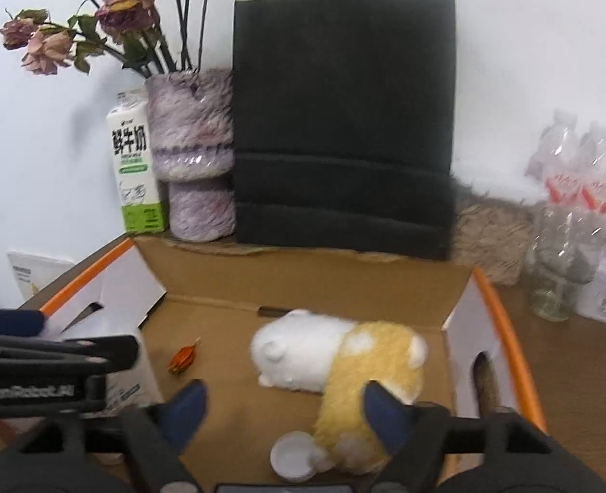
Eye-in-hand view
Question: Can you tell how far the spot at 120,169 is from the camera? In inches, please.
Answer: 19.7

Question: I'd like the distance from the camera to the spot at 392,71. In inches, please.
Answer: 13.0

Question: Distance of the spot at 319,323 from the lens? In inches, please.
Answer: 9.4

